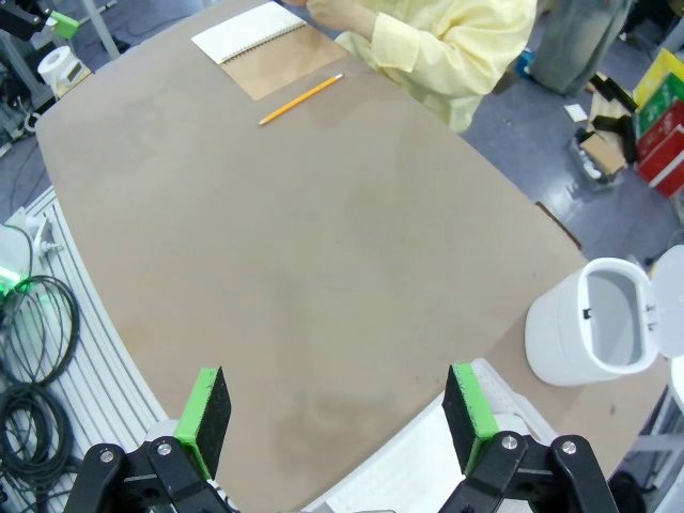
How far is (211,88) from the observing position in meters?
0.630

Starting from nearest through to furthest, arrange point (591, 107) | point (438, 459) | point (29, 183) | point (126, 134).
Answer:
point (438, 459) → point (126, 134) → point (29, 183) → point (591, 107)

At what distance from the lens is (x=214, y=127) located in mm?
594

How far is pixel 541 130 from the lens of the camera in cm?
174.3

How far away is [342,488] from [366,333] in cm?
19.5

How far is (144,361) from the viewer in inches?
18.02

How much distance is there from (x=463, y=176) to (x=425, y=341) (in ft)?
0.857

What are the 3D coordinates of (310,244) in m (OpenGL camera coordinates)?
(-0.045, 0.031, -0.521)

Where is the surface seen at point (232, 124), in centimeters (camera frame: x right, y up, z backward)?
(-18.5, 23.7, -59.7)

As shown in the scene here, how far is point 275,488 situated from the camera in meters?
0.409

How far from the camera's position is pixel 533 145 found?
1705 millimetres

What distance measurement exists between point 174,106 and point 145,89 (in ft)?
0.330

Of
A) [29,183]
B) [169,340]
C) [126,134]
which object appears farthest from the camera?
[29,183]

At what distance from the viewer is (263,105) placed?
61.1 centimetres

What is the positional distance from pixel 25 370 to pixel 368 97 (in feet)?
2.780

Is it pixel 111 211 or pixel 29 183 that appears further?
pixel 29 183

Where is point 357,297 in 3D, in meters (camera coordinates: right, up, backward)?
(0.017, -0.039, -0.496)

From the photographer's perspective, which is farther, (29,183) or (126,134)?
(29,183)

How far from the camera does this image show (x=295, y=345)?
1.551ft

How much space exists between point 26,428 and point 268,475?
550mm

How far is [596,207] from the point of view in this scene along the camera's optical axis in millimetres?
1597

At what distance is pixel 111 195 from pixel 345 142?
39.1cm

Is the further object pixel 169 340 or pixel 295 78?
pixel 295 78
